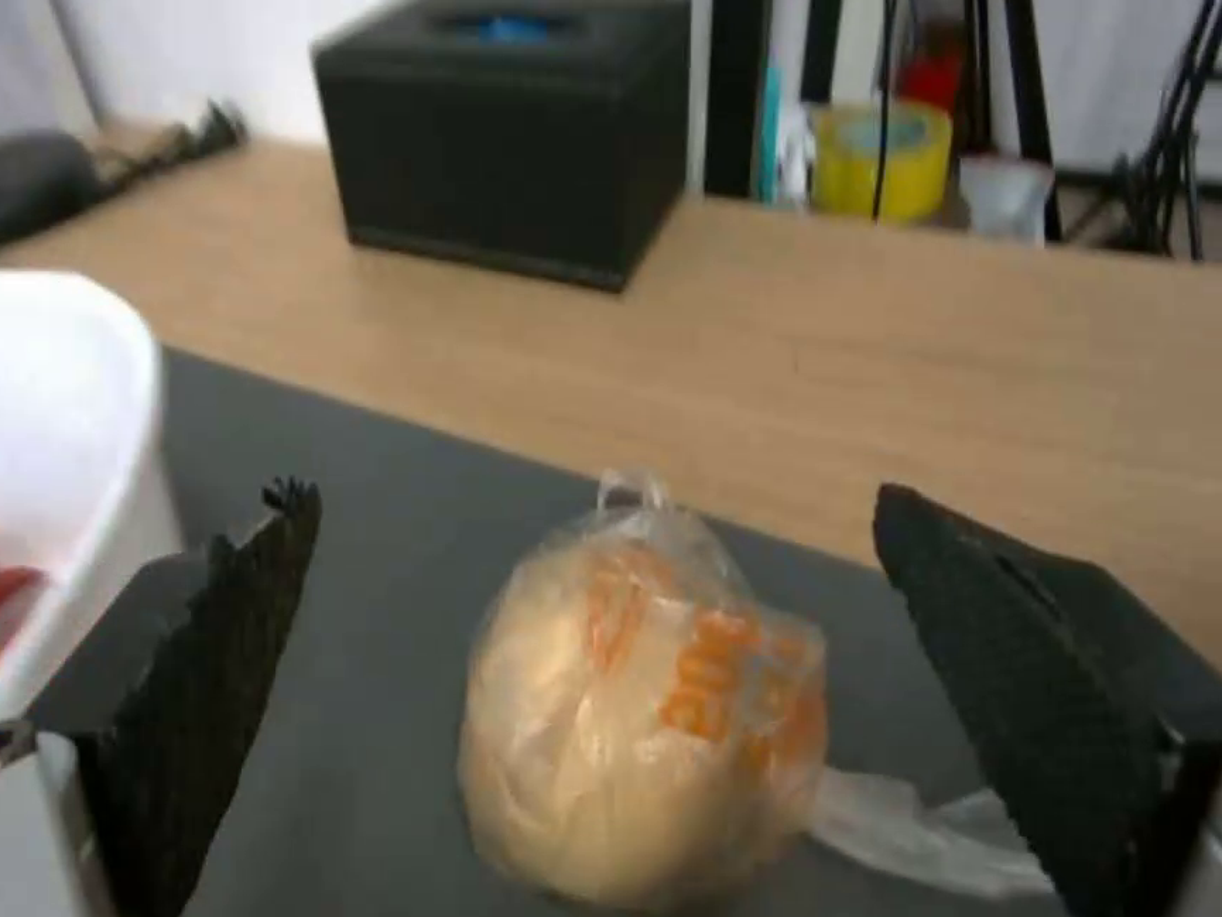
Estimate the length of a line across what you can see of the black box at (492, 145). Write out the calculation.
True size ≈ 21.6 cm
Endpoints: (332, 145), (685, 145)
Apparent size = 685 - 332 = 353 px
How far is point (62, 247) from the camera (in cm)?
45.2
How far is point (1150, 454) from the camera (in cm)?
26.3
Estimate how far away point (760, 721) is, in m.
0.164
